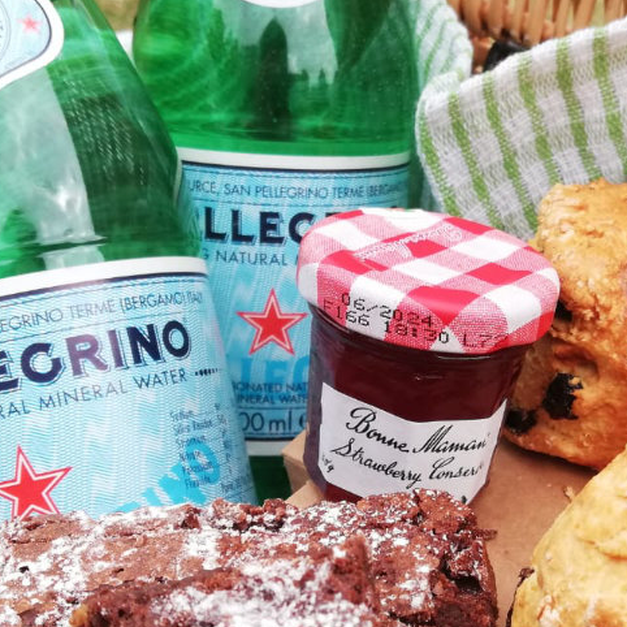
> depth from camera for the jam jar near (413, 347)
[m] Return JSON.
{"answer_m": 0.212}
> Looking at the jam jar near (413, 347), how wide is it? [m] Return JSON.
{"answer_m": 0.048}
